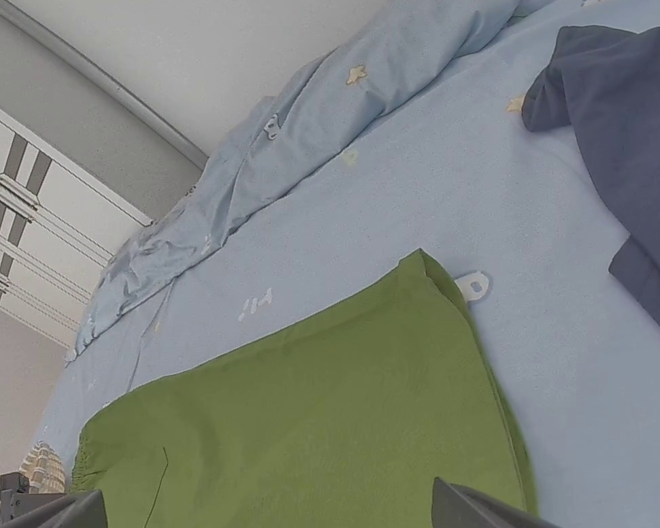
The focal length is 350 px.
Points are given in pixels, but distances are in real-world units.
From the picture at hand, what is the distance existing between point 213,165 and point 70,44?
3.987 feet

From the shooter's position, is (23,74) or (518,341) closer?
(518,341)

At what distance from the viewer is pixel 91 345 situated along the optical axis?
0.934 metres

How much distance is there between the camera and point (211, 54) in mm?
1320

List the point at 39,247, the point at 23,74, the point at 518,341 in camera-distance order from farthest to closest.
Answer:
1. the point at 39,247
2. the point at 23,74
3. the point at 518,341

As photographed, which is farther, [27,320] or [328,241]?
[27,320]

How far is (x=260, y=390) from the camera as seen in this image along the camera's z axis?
27.1 cm

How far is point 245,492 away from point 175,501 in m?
0.104

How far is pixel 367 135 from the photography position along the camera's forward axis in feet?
1.545

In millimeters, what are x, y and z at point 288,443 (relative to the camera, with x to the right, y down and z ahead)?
(-24, 116, 208)

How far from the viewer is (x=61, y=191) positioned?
1.163m

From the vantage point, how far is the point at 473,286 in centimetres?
22.4

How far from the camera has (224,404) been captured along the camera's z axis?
284 millimetres

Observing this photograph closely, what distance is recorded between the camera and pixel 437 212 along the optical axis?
0.290m

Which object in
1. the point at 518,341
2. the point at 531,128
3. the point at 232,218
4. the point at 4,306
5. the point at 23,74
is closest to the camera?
the point at 518,341

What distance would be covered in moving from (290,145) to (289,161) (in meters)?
0.027

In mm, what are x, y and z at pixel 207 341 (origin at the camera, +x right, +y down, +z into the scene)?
(-151, 95, 412)

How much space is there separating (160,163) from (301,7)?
87.3 cm

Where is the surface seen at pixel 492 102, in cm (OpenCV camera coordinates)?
(16.2, -15.9, 33.2)

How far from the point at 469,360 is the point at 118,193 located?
4.527 ft

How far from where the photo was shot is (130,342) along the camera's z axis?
0.633 m

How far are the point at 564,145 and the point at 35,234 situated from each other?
1.873 meters
